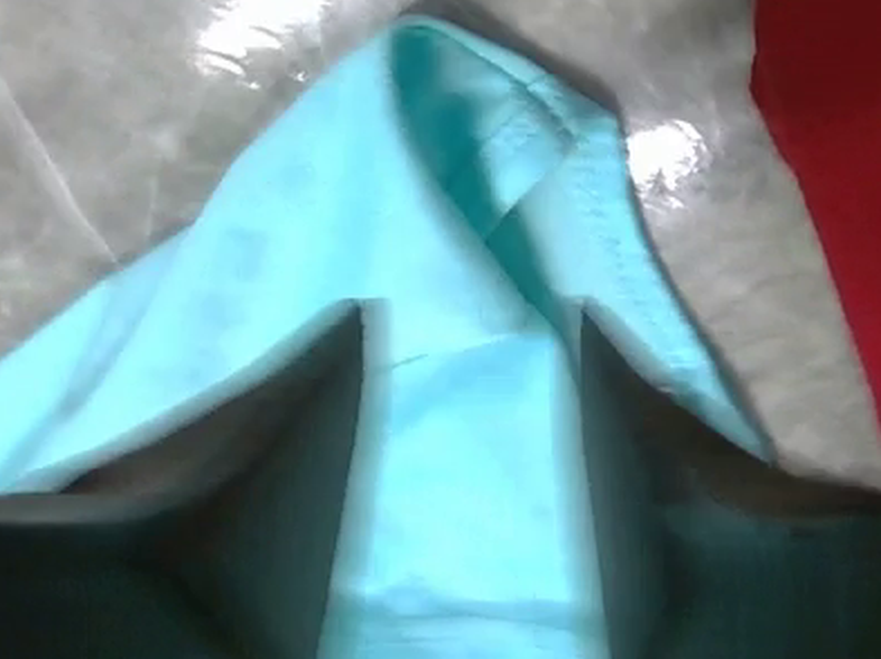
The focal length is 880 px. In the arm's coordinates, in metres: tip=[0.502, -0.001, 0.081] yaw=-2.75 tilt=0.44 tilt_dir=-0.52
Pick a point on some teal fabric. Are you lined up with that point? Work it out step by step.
Teal fabric: at (440, 184)
Where the gripper would land: (547, 173)
Offset right in the image ≈ -0.023 m
Offset up in the image ≈ -0.003 m
Image right, in the arm's axes = (cos(yaw), sin(yaw)) = (cos(-2.75), sin(-2.75)) = (-0.924, -0.382)
Image up, in the arm's axes = (-sin(yaw), cos(yaw)) = (0.382, -0.924)
Move = offset right × image right + offset up × image up = -0.023 × (-0.924, -0.382) + (-0.003) × (0.382, -0.924) = (0.020, 0.012) m
Goal = tip + move = (0.502, -0.001) + (0.020, 0.012) = (0.522, 0.011) m
Length of the move = √(0.020² + 0.012²) = 0.023 m
Lined up (within 0.02 m)? 0.023 ≥ 0.02, so no
